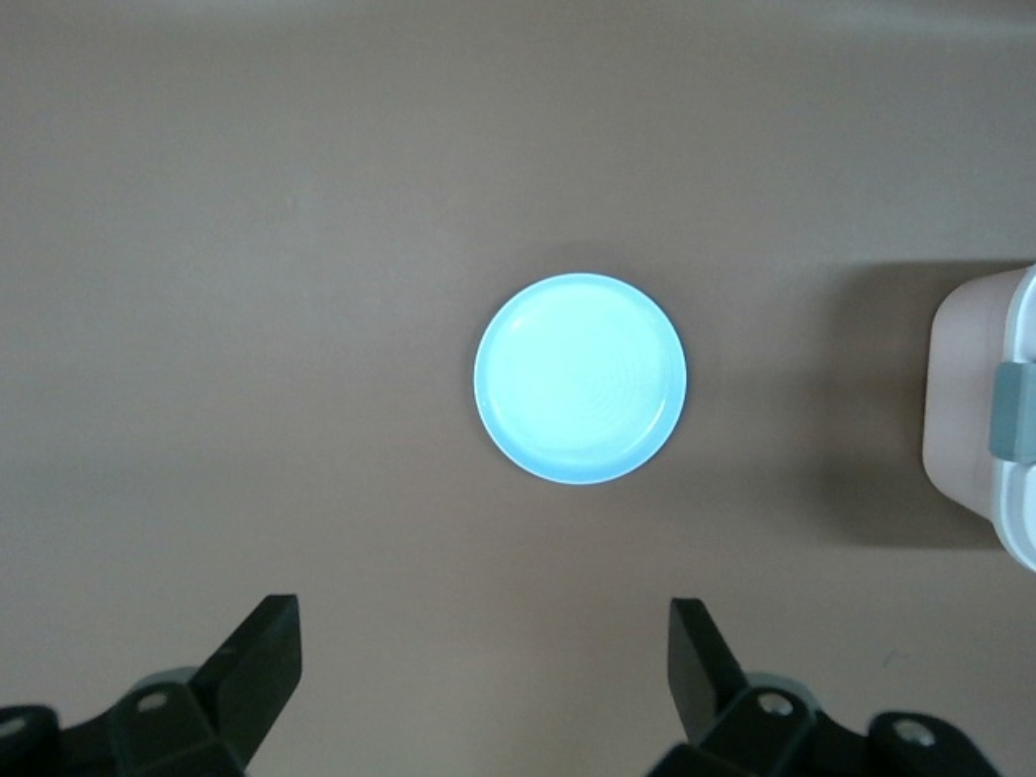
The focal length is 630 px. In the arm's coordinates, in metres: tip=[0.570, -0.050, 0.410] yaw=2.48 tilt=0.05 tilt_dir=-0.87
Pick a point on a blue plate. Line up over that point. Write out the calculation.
Blue plate: at (578, 379)
Spot straight below the gripper: (533, 429)
Gap right in the picture ≈ 0.042 m
Gap up in the picture ≈ 0.044 m
Picture right, in the arm's axes = (cos(yaw), sin(yaw)) = (cos(2.48), sin(2.48)) = (-0.789, 0.614)
Picture up, in the arm's axes = (-sin(yaw), cos(yaw)) = (-0.614, -0.789)
Move = gap right × picture right + gap up × picture up = 0.042 × (-0.789, 0.614) + 0.044 × (-0.614, -0.789) = (-0.060, -0.009) m
Target = tip + move = (0.570, -0.050) + (-0.060, -0.009) = (0.510, -0.059) m
Distance to move = √((-0.060)² + (-0.009)²) = 0.061 m
Lined up before the move (within 0.02 m)? 0.061 ≥ 0.02, so no
